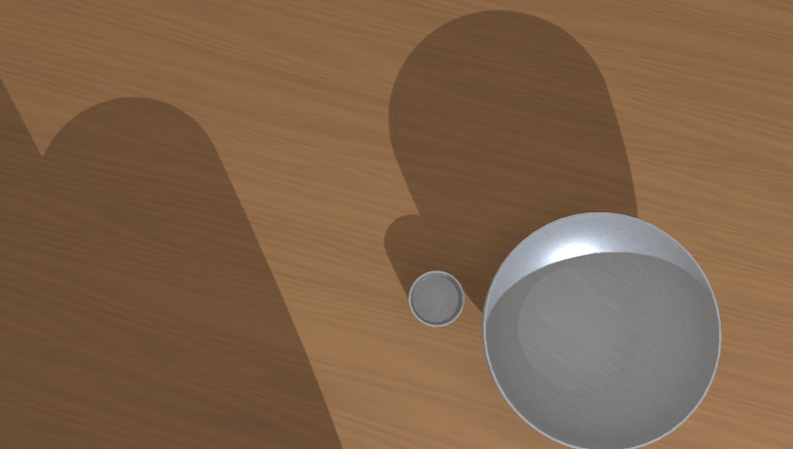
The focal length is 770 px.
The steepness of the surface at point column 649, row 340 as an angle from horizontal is 38°.
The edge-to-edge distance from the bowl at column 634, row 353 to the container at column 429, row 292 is 0.02 meters.
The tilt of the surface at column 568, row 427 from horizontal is 63°.
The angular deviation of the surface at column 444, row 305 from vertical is 90°.
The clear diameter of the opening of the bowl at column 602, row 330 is 0.13 meters.
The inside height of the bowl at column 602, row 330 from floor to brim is 0.05 meters.
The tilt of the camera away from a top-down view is 6°.
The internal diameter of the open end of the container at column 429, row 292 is 0.03 meters.
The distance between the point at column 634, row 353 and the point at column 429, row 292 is 0.14 meters.
